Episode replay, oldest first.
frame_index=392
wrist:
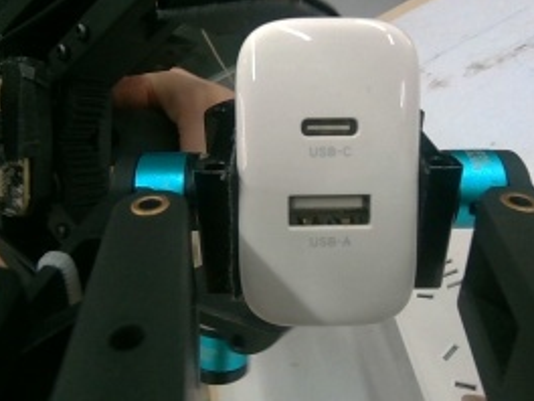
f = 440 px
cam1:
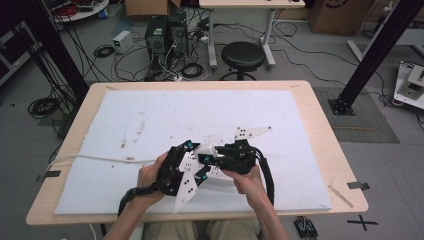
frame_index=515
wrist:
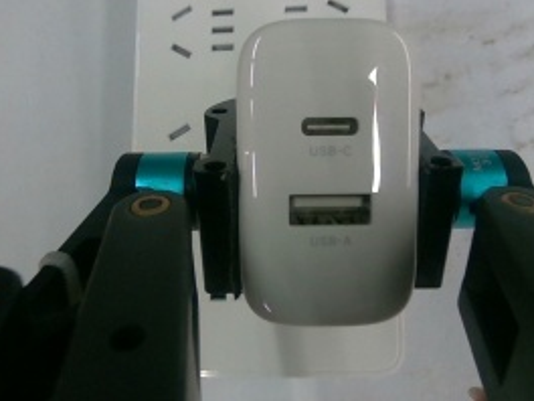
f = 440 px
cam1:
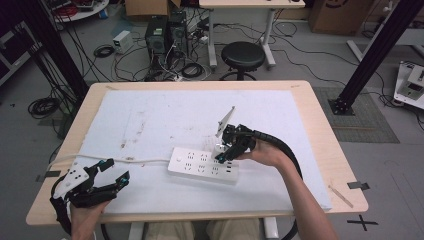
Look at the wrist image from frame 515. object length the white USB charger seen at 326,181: 61 mm
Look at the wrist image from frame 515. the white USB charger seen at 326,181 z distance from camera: 86 mm
